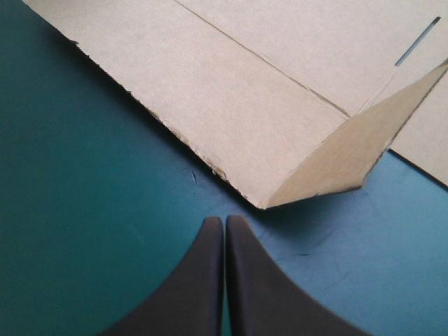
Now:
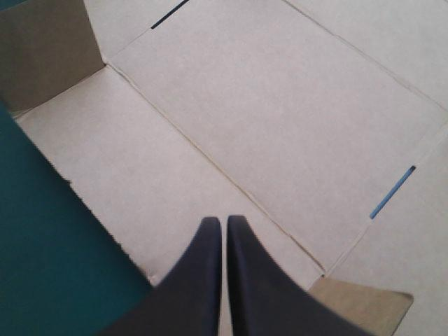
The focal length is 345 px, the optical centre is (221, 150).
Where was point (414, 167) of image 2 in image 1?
[439, 18]
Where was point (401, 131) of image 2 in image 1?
out of view
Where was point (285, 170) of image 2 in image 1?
[300, 32]
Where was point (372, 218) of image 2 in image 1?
[398, 65]
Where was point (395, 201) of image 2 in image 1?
[422, 50]
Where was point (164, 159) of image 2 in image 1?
[173, 31]
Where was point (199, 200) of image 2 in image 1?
[211, 63]
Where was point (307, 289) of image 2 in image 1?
[332, 134]
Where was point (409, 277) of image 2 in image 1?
[444, 116]
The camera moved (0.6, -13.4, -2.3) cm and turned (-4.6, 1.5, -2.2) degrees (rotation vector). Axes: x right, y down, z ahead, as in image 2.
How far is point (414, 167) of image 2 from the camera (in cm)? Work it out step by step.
In image 1: (439, 18)
Lens distortion: small
Without the rotation = (439, 18) rotated by (4.6, -1.5, 2.2) degrees = (439, -4)
Parallax in y = -4 - 167 = -171 px
Pixels from centre = -4 - 150 = -154 px
Depth = (focal length * move down - pixels from centre * move ahead) / parallax = (345 * (-13.4) - (-154) * (-2.3)) / (-171) = (-4623 - 354.2) / (-171) = -4977.2 / (-171) = 29.1 cm
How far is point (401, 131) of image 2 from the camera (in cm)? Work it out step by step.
In image 1: out of view, so can't triangulate
Depth by eye ≈ 30.7 cm
